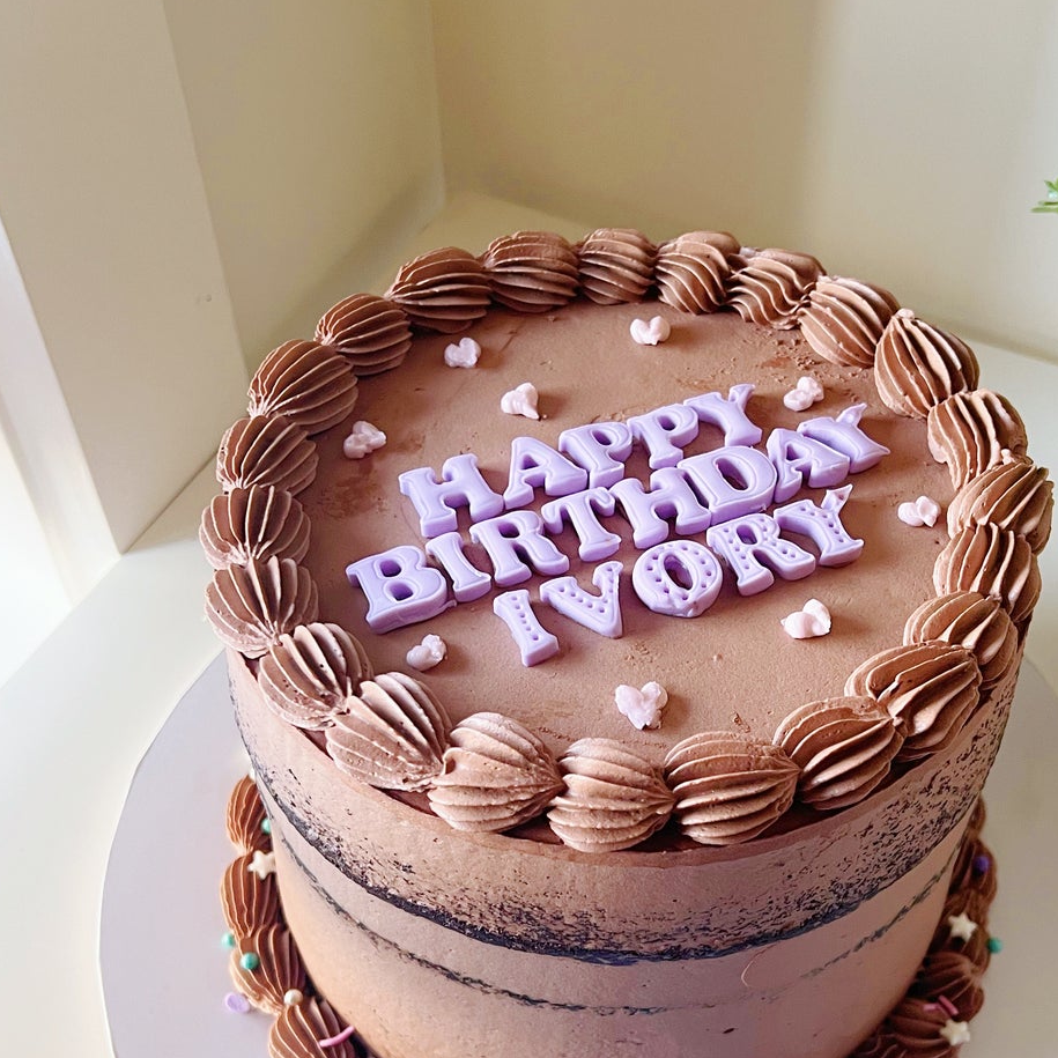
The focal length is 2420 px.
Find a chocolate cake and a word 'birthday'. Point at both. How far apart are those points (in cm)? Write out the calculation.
Chocolate cake: at (621, 712), depth ~ 46.9 cm
Word 'birthday': at (655, 513), depth ~ 50.2 cm
Gap in the image plane ~ 4.1 cm
Depth gap = 50.2 - 46.9 = 3.3 cm
Total distance = sqrt(gap in the image plane**2 + depth gap**2) = sqrt(4.1**2 + 3.3**2) = 5.3 cm
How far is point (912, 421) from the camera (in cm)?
53.0
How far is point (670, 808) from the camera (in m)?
0.448
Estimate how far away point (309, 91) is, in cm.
67.1
